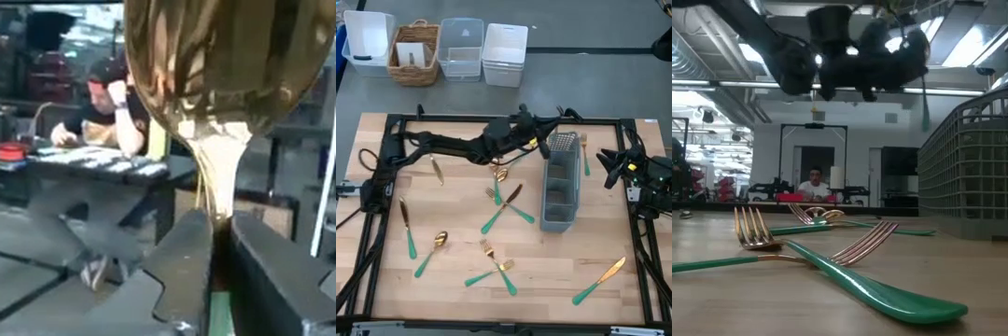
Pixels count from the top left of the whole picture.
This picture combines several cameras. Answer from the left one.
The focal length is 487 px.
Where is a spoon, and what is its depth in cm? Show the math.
Position in the image: (233, 2)
Edges: (125, 31), (327, 55)
Apparent size = √((327 − 125)² + (55 − 31)²) = 203 px
True size ≈ 4.6 cm
Distance = focal length × true size ÷ apparent size = 487 × 4.6 ÷ 203 = 11.0 cm
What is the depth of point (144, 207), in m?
2.765
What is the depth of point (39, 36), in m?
3.723
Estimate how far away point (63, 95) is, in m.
3.707
